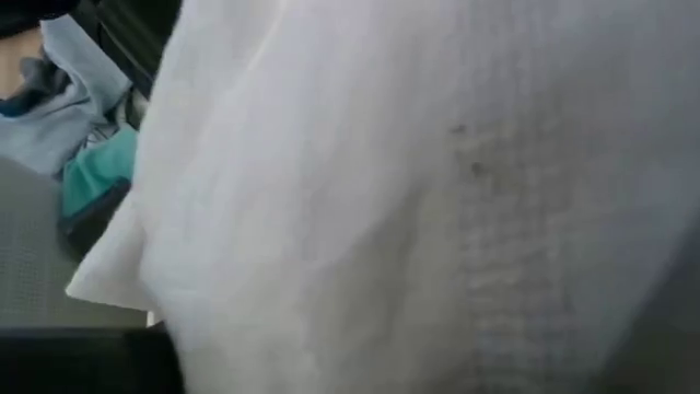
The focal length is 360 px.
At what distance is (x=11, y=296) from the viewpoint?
0.233 metres

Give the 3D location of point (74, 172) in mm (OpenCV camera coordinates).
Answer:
(-242, -24, 304)

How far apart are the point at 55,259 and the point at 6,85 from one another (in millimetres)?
476

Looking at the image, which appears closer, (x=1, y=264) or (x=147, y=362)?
(x=147, y=362)

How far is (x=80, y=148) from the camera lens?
400 millimetres

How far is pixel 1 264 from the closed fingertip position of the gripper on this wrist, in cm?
27.0

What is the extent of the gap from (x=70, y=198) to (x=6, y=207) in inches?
2.14

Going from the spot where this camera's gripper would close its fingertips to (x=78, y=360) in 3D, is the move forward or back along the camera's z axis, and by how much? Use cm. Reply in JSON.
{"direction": "back", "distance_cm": 7.5}

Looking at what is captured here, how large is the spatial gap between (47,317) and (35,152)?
23.5 centimetres

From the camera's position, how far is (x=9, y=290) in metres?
0.232

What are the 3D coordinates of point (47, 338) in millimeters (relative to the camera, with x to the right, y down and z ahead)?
(-30, 14, 35)

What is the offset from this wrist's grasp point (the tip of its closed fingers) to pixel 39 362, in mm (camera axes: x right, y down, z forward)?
(-41, -3, -75)

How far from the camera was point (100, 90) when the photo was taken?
38.5cm

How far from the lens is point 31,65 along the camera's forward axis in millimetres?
392

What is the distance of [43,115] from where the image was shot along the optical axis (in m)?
0.394

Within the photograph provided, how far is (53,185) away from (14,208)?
1.87 inches

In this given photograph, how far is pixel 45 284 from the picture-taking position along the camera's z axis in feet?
0.838

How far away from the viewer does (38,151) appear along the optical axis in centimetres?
38.9

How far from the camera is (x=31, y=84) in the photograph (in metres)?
0.383

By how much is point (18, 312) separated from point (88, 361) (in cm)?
28.7

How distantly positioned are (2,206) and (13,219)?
0.42 inches

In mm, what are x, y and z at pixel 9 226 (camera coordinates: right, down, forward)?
(-236, 18, 240)
